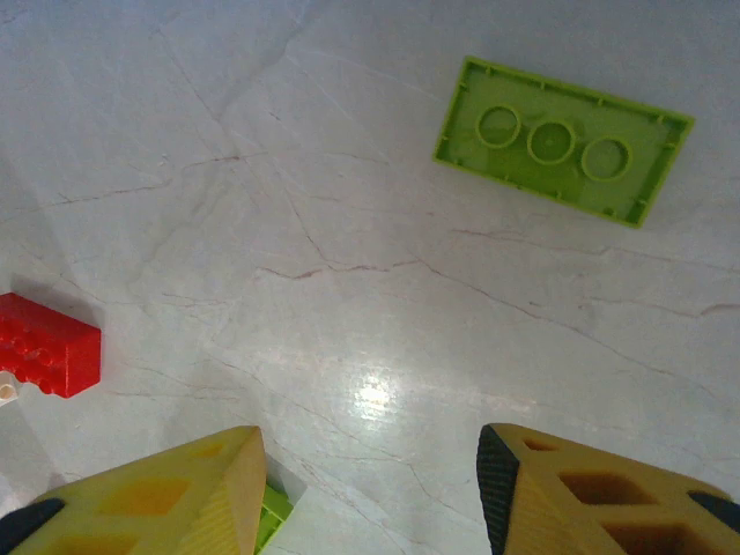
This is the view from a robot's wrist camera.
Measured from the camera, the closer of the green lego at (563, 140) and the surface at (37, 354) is the green lego at (563, 140).
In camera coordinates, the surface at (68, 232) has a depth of 8.6 inches.
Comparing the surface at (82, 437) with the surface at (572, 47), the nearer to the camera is the surface at (572, 47).
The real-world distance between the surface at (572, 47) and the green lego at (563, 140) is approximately 1.1 inches.
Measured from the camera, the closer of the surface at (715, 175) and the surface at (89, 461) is the surface at (715, 175).
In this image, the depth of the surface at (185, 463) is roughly 2.9 inches.
